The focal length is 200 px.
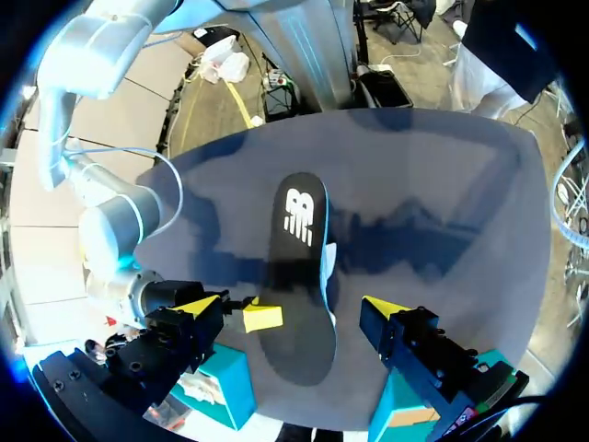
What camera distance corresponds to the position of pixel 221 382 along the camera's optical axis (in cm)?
35.0

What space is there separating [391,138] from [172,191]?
689mm

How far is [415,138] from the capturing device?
34.1 cm

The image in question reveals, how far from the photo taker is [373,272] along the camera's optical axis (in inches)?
14.70

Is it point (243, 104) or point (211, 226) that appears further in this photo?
point (243, 104)

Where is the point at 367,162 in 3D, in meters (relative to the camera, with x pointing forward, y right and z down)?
(0.381, 0.161, -0.135)

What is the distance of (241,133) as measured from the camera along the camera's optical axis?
493 millimetres

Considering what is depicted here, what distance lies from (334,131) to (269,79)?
33.37 inches

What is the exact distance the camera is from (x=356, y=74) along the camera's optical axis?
0.82 m

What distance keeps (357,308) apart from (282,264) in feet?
0.91

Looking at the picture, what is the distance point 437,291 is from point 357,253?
21.1 cm

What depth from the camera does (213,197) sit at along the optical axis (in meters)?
0.52

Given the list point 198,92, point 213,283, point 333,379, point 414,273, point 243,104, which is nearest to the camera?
point 414,273

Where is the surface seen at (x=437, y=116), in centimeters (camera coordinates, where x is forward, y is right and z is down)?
(31.6, 34.9, -26.3)

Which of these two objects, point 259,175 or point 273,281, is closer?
point 273,281

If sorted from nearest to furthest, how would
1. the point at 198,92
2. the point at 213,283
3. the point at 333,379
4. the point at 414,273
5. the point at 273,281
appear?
the point at 273,281 → the point at 414,273 → the point at 333,379 → the point at 213,283 → the point at 198,92

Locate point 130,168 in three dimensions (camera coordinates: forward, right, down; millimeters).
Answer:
(1458, -1716, -598)

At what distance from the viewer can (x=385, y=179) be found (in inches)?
14.50

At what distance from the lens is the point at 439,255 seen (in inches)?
12.74

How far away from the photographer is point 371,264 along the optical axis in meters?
0.38

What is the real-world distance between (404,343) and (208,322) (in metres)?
0.09

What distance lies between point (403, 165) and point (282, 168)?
0.28m

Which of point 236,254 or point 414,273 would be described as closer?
point 414,273
